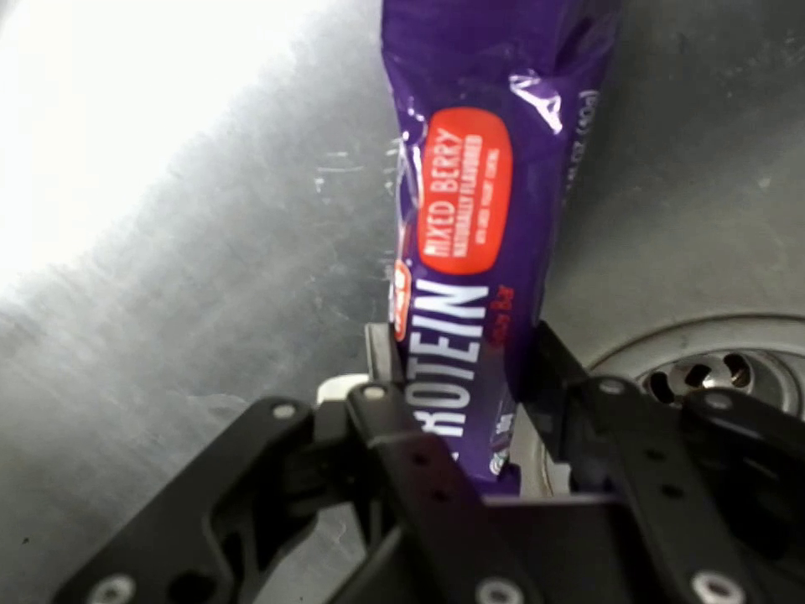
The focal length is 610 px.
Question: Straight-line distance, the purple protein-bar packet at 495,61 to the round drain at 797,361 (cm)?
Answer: 13.9 cm.

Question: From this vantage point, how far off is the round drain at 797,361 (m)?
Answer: 0.180 m.

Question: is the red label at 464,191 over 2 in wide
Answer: Nope.

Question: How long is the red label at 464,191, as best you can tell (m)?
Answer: 0.035 m.

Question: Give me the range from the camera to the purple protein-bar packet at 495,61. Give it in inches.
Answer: 4.5 in.

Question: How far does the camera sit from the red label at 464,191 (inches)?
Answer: 4.9 in.

